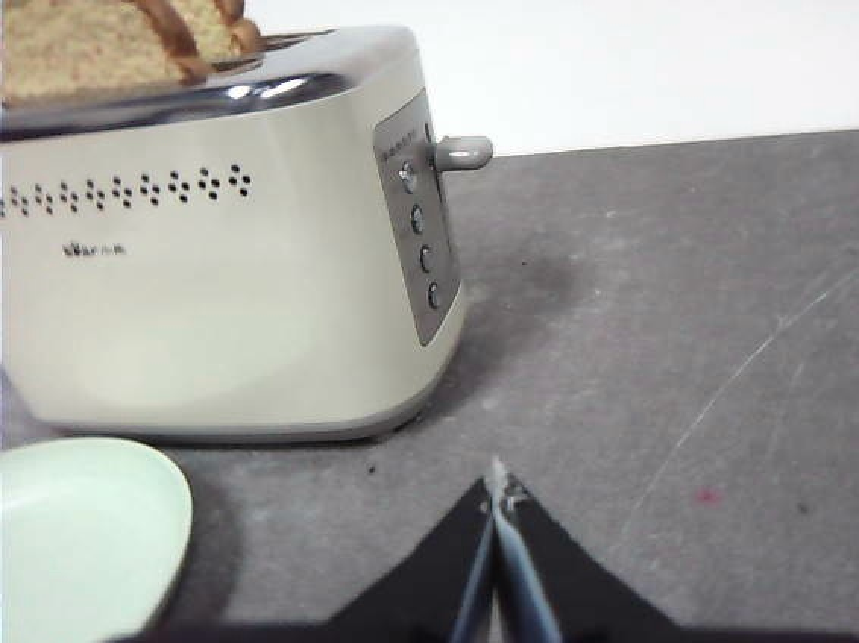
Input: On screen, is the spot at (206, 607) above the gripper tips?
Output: No.
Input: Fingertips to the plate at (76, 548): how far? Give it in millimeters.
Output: The plate at (76, 548) is 272 millimeters away.
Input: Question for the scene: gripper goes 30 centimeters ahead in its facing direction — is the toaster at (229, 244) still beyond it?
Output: No.
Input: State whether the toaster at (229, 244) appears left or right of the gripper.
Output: Left, I think.
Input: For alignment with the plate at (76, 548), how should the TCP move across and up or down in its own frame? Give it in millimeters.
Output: It's 193 millimeters to the left and 122 millimeters down.
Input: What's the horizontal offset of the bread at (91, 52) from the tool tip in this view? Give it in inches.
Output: Best guess: 6.7 inches to the left.
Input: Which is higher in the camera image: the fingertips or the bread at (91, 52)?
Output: In the camera image, the bread at (91, 52) appears higher than the fingertips.
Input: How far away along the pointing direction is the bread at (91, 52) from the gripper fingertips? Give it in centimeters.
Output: It's 20.1 centimeters.
